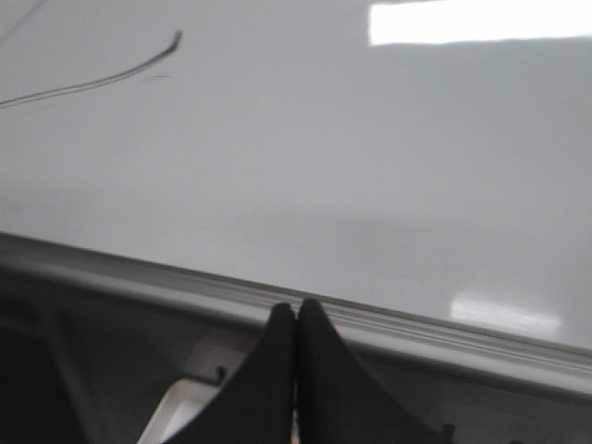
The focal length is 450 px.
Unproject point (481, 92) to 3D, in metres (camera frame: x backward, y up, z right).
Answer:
(-0.210, 0.055, 0.084)

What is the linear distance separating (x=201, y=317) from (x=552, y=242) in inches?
6.55

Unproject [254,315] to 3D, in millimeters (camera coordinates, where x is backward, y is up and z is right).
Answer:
(-216, -49, -21)

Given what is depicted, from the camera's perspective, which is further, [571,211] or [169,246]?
[169,246]

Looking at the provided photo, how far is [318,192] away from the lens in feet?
0.731

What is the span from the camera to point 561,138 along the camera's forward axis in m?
0.199

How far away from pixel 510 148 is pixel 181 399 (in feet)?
0.914

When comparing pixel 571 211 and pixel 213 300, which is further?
pixel 213 300

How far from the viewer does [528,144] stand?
0.662ft

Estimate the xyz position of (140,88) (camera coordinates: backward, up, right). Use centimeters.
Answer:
(-25.8, 7.0, -9.0)

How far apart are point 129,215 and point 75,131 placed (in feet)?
0.211

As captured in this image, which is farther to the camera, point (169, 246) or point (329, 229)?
point (169, 246)

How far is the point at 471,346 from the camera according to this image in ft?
0.628

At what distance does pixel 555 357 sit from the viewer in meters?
0.184

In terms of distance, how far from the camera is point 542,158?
0.199 meters

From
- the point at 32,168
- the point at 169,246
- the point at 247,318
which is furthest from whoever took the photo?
the point at 32,168

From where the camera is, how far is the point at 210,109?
245mm

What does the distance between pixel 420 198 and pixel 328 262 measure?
52 millimetres

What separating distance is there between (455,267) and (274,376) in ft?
0.465

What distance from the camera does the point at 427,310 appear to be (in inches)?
7.91

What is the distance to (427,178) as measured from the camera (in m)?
0.211

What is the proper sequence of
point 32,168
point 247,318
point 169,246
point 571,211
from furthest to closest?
point 32,168, point 169,246, point 247,318, point 571,211

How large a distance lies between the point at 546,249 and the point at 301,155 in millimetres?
118
